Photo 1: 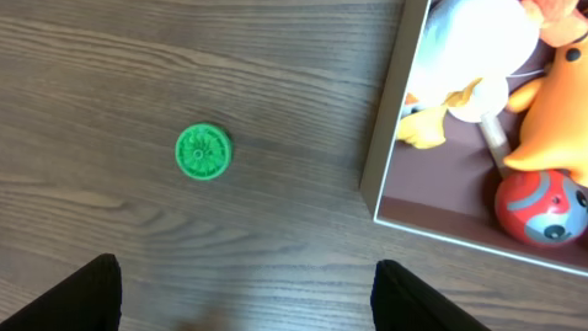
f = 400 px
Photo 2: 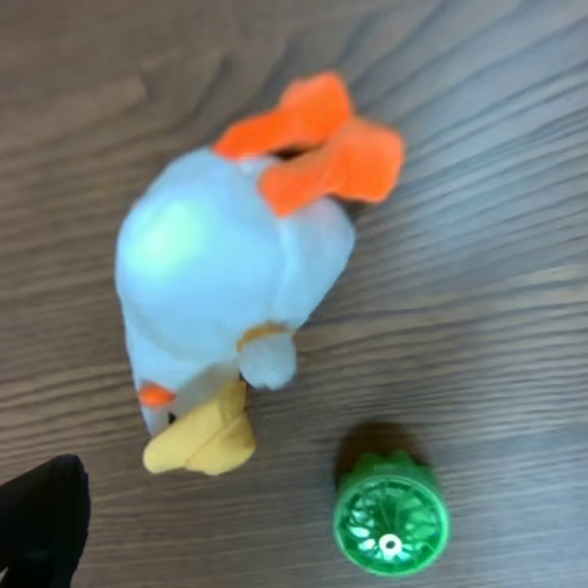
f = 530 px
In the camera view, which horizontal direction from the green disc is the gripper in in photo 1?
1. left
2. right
2
